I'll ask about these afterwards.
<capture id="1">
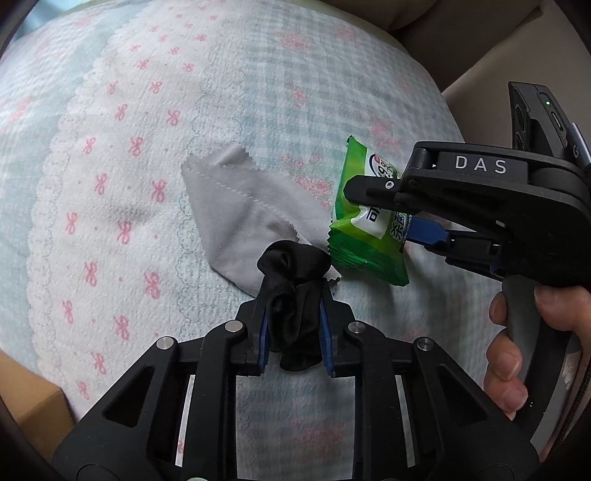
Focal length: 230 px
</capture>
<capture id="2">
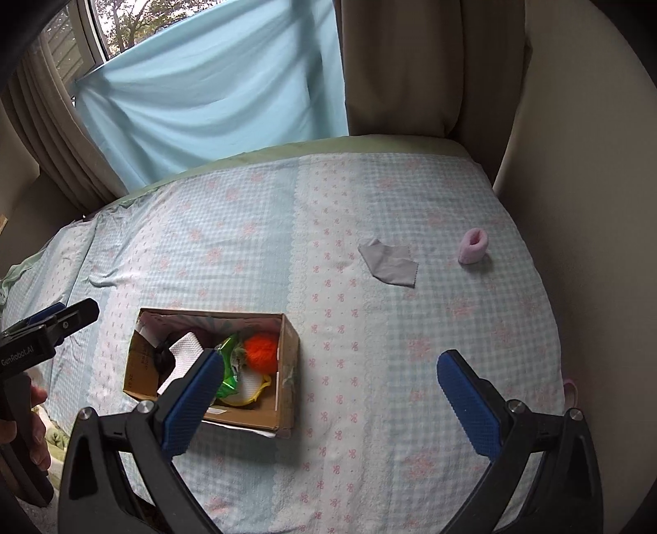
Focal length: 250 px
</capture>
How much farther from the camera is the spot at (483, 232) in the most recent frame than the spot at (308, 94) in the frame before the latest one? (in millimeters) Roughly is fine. 238 millimeters
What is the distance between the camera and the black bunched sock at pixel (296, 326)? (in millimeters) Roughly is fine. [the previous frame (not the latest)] Roughly 98 millimeters
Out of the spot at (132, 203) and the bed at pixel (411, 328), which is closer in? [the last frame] The bed at pixel (411, 328)
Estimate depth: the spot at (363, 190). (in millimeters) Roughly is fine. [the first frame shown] Roughly 130 millimeters
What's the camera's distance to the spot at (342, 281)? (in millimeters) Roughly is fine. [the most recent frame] Roughly 481 millimeters
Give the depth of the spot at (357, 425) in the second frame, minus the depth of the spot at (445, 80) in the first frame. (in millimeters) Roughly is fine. -80 millimeters
